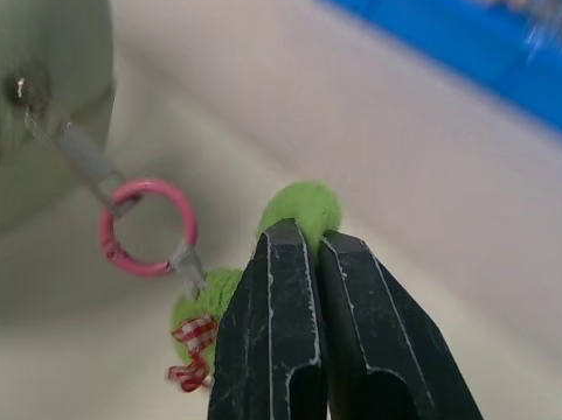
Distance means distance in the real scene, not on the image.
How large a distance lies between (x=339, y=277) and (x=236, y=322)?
0.059 ft

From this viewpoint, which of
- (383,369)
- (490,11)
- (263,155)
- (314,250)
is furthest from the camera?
(490,11)

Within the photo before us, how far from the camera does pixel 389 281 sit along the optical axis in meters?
0.073

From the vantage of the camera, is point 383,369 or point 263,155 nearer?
point 383,369

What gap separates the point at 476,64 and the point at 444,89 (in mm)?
28

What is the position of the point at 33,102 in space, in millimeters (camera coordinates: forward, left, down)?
(127, 70, -30)

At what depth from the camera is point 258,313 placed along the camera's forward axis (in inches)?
2.58

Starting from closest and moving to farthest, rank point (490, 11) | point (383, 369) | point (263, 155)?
point (383, 369) → point (263, 155) → point (490, 11)

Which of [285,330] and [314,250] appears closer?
[285,330]

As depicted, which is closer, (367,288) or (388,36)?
(367,288)

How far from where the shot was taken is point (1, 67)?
11.6 cm

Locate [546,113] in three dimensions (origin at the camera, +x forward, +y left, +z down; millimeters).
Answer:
(341, -196, -71)

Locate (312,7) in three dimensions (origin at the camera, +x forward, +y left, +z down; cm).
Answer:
(35.4, -2.5, -15.8)

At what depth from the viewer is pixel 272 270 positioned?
7.3cm

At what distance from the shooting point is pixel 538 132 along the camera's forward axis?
34.7cm

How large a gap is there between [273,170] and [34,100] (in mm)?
139

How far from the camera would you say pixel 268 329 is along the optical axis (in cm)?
6.3

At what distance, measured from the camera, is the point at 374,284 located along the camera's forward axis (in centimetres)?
7.2

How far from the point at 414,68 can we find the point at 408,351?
0.323 metres

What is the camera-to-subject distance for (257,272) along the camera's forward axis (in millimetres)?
74

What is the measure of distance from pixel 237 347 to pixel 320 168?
8.05 inches

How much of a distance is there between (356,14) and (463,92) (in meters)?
0.102

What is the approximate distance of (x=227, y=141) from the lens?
250 millimetres
